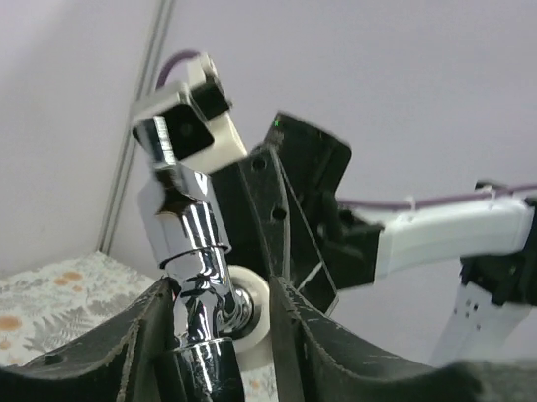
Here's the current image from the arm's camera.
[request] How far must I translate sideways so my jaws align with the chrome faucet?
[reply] 5 mm left
